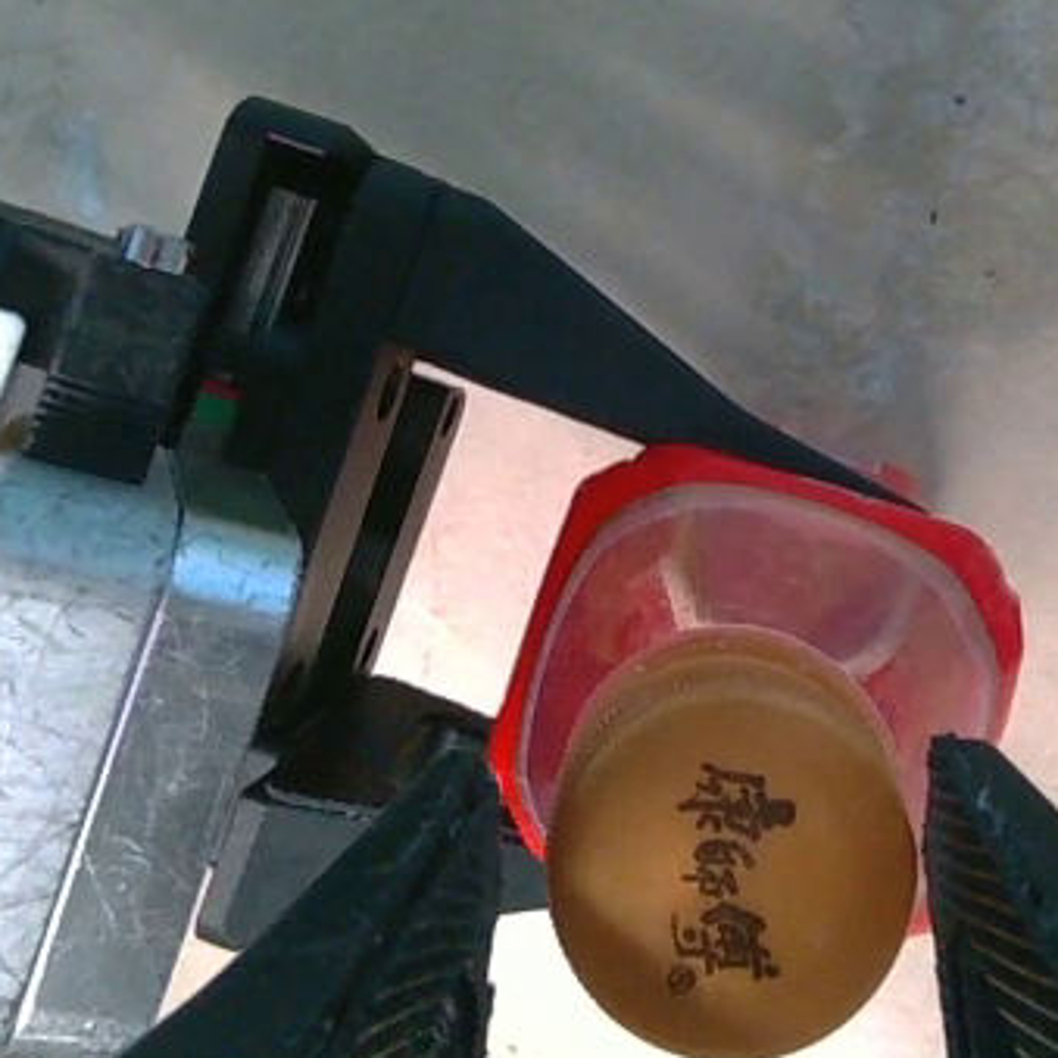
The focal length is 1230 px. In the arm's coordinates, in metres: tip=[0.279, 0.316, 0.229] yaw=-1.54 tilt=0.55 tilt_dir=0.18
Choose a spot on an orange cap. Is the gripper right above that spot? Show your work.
Orange cap: at (731, 884)
Going straight down, the gripper lands at: (715, 809)
Error right in the picture ≈ 0.002 m
Error up in the picture ≈ -0.005 m
Picture right, in the arm's axes = (cos(yaw), sin(yaw)) = (cos(-1.54), sin(-1.54)) = (0.031, -1.000)
Picture up, in the arm's axes = (-sin(yaw), cos(yaw)) = (1.000, 0.031)
Move = error right · picture right + error up · picture up = 0.002 · (0.031, -1.000) + (-0.005) · (1.000, 0.031) = (-0.005, -0.002) m
Target = tip + move = (0.279, 0.316) + (-0.005, -0.002) = (0.274, 0.314) m
Distance to move = √((-0.005)² + (-0.002)²) = 0.005 m
Lined up (within 0.02 m)? 0.005 < 0.02, so yes
